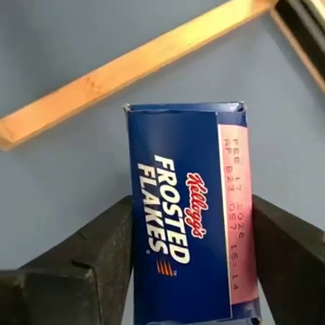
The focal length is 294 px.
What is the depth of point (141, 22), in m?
0.24
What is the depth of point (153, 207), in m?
0.09
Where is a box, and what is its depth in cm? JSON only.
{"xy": [189, 237], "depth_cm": 8.9}
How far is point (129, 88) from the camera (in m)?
0.23
